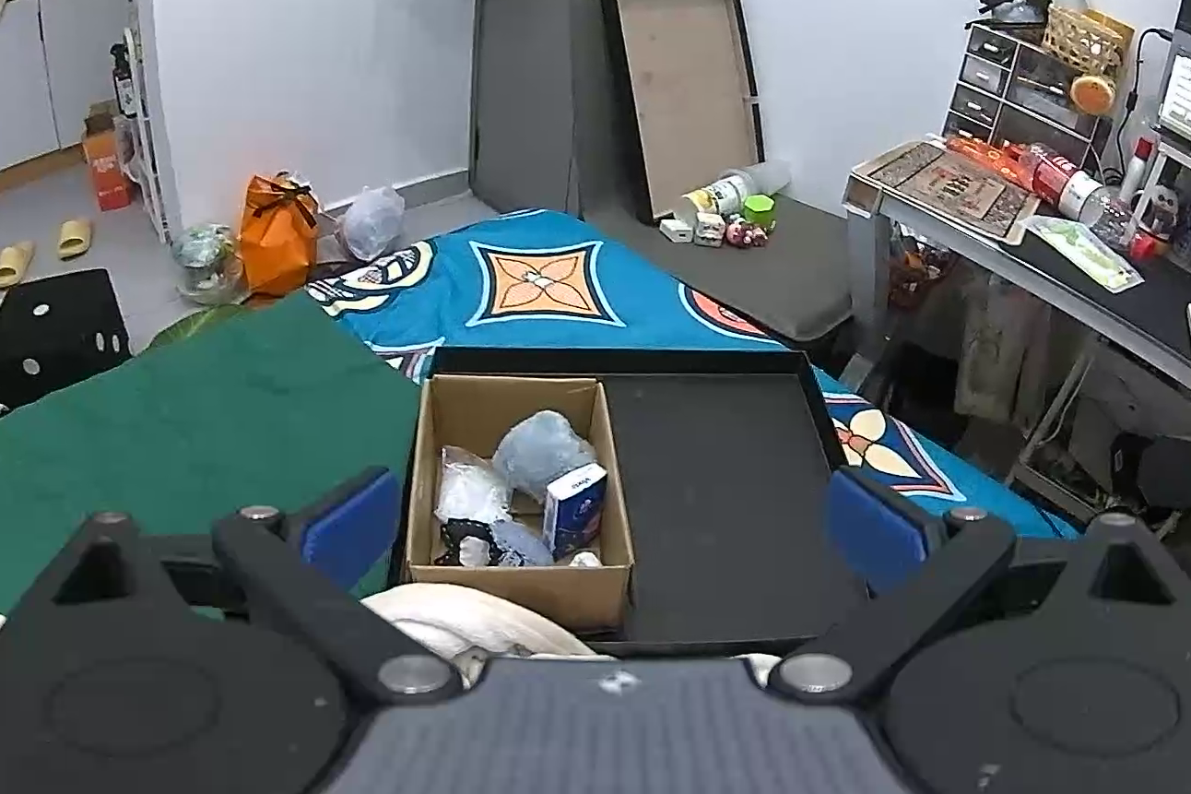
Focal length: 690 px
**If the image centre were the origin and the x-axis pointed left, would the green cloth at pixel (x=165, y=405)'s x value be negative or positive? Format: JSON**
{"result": "positive"}

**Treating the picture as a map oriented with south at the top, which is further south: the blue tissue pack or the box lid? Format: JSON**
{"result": "the box lid"}

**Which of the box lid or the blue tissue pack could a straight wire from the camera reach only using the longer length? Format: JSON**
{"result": "the box lid"}

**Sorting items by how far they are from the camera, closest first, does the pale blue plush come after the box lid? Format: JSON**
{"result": "no"}

